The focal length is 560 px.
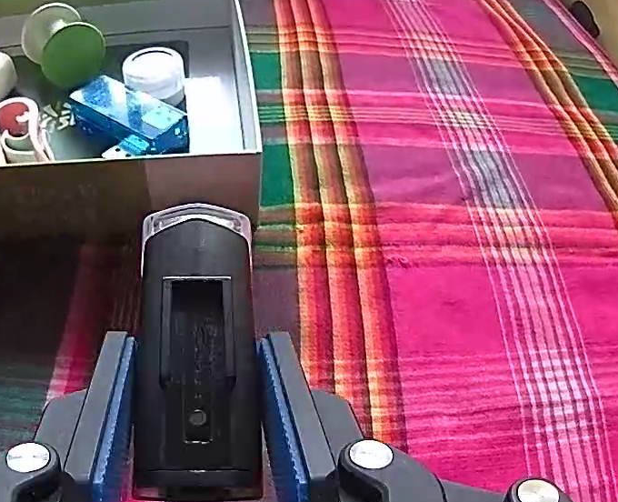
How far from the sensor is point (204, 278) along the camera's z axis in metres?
0.115

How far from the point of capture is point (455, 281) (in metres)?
0.194

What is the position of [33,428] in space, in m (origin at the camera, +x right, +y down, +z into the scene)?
(-0.078, 0.054, 0.143)

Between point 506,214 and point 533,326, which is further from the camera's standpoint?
point 506,214

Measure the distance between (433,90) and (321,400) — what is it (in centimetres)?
21.1

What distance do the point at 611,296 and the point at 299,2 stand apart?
0.240 metres

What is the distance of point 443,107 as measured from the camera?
10.21 inches

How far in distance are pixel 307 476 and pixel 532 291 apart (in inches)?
5.63

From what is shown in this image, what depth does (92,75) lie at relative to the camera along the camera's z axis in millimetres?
247

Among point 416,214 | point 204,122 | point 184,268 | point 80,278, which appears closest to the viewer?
point 184,268

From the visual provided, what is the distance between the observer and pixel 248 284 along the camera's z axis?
0.122 m

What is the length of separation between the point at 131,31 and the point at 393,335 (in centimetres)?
21.2

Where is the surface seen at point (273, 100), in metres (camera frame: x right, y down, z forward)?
(-0.015, -0.069, 0.250)

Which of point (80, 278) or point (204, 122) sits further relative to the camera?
point (204, 122)

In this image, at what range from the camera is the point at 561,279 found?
19.8 centimetres

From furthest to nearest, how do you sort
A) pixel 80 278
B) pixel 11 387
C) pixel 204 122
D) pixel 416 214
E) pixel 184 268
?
pixel 204 122, pixel 416 214, pixel 80 278, pixel 11 387, pixel 184 268

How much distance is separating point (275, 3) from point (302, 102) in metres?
0.105

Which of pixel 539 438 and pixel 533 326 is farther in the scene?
pixel 533 326

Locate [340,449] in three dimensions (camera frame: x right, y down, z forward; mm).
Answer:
(6, 32, 87)

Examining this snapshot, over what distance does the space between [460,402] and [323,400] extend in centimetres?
8.2

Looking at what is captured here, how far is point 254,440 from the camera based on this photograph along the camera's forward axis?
10.5cm

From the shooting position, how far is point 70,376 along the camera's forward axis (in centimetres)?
15.6

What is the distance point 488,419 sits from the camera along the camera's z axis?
0.530 ft
